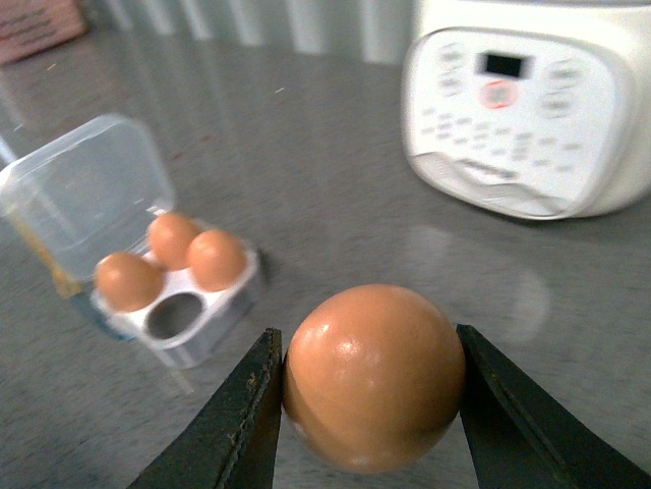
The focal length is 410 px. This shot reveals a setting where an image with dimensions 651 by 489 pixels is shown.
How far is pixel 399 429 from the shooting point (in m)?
0.083

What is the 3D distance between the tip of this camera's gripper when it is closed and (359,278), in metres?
0.214

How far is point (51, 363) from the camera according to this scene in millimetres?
301

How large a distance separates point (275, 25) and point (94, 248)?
1.846 ft

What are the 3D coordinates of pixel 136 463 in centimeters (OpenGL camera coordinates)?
(-11.3, -12.7, -23.8)

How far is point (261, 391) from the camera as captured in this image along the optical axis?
74mm

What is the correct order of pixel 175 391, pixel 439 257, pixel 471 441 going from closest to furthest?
pixel 471 441, pixel 175 391, pixel 439 257

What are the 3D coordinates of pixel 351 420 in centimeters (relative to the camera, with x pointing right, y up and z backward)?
(0.5, -3.5, -8.3)

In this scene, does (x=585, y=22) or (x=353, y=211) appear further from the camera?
(x=353, y=211)

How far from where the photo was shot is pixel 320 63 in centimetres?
64.8

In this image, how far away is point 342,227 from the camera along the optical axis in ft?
1.178

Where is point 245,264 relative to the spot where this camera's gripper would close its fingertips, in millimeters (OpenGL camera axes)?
(-66, 12, -190)

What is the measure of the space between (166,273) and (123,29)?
3.246ft

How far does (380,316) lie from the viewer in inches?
3.49

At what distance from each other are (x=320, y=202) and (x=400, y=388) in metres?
0.318

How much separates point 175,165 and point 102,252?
0.699ft

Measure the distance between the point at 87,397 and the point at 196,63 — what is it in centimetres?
65.2

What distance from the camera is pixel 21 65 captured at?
94.2cm

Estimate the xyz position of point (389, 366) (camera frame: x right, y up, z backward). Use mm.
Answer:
(13, -24, -83)

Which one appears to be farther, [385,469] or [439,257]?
[439,257]

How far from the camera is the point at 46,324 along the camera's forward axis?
1.083 ft

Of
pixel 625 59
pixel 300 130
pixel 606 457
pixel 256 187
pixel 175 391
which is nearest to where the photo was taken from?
pixel 606 457

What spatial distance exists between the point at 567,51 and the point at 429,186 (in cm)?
17.5

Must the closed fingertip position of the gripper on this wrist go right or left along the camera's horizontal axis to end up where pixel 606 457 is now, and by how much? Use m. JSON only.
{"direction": "right", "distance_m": 0.035}

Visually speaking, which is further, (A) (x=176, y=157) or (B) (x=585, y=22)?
(A) (x=176, y=157)

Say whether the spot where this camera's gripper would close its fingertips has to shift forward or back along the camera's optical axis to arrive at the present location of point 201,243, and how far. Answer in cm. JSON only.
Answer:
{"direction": "forward", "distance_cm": 17.6}

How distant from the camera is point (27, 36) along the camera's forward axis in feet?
3.069
